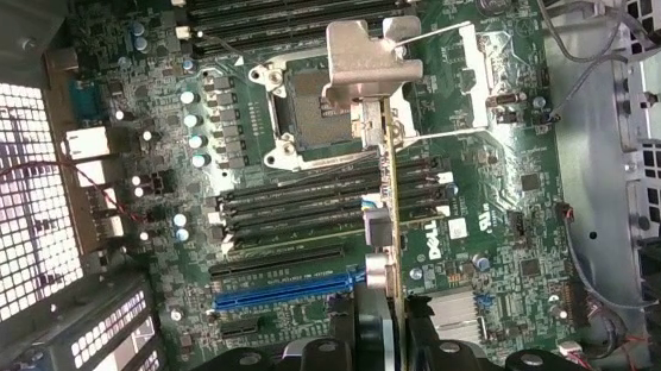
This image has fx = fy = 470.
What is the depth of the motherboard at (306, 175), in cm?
30.4
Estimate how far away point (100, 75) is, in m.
0.301
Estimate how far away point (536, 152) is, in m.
0.312
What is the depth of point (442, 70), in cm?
30.6
